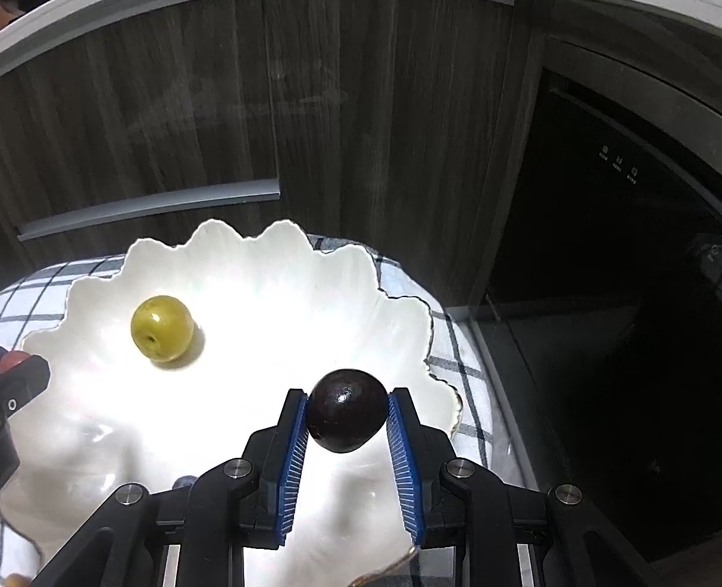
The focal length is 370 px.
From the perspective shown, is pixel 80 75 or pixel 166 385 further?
pixel 80 75

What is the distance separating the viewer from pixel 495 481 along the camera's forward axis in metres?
0.074

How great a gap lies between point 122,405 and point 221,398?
0.080 m

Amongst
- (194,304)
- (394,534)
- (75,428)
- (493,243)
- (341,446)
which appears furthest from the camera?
(493,243)

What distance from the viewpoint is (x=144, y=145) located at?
0.475 metres

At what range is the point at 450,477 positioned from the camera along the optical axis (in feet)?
0.249

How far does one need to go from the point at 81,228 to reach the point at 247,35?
464 millimetres

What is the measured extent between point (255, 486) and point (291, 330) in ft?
0.633

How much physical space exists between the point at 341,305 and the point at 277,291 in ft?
0.182

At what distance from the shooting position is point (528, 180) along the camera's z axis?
0.532 meters

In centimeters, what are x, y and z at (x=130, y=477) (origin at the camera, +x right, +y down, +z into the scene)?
(-14.9, 11.9, 18.2)

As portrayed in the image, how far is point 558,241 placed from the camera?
19.08 inches

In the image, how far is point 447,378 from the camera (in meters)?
0.253

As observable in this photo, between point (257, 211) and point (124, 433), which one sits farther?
point (257, 211)

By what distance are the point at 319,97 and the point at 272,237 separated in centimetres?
32.0

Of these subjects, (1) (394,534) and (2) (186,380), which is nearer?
(1) (394,534)

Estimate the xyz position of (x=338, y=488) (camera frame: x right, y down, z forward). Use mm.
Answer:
(-12, 110, 188)

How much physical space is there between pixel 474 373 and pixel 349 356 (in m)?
0.097

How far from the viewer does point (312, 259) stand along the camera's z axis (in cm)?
25.8

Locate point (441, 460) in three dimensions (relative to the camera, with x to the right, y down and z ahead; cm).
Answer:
(2.1, 4.2, 8.4)

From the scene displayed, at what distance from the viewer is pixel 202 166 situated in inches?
20.65

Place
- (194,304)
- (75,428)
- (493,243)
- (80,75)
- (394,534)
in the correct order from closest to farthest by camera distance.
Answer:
(394,534) < (75,428) < (194,304) < (80,75) < (493,243)

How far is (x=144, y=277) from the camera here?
0.256m
